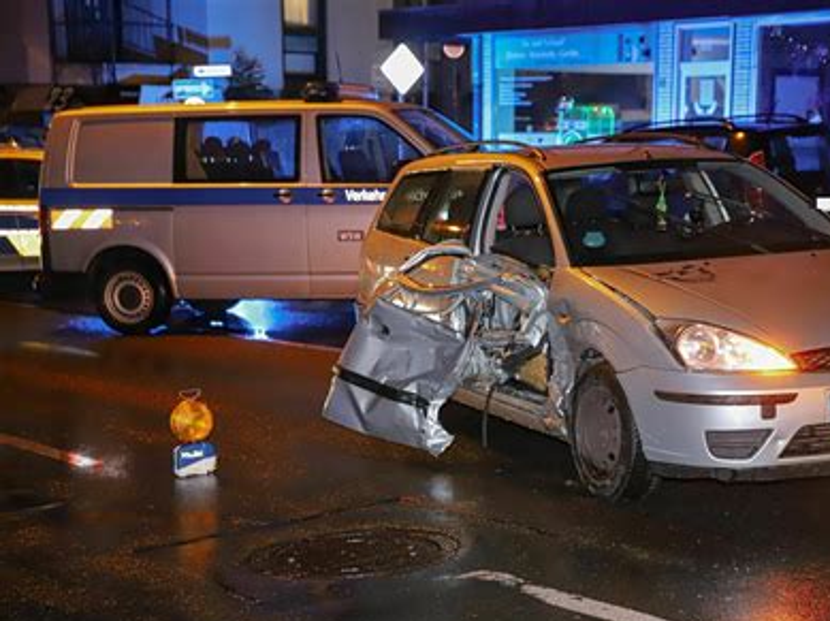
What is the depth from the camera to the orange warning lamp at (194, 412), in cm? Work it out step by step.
Edge pixels: (191, 388), (191, 443)
Real size across the view ~ 29.4 cm
Size in pixels = 443 - 388 = 55 px
Focal length ~ 1280 px
Distance = focal length * real size / size in pixels = 1280 * 29.4 / 55 = 684.2 cm
